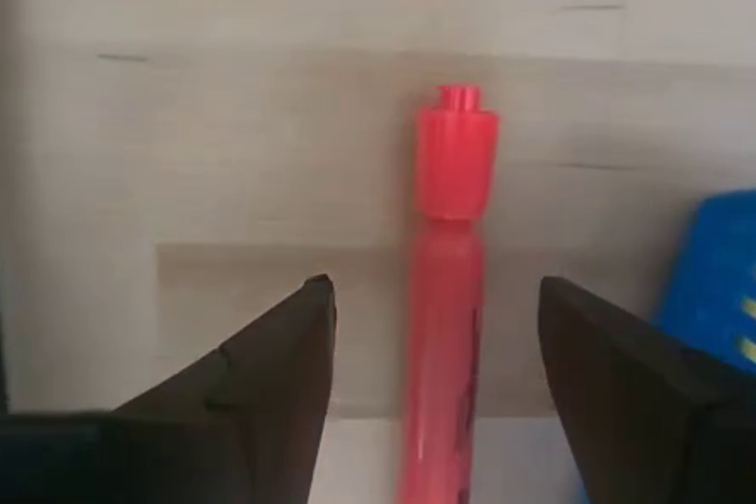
alignment move for the red marker at 455,127?
Answer: right 0.3 cm, up 3.2 cm
How far ahead of your fingertips is the red marker at 455,127, counting only the way the gripper faces?
Answer: about 1.6 cm
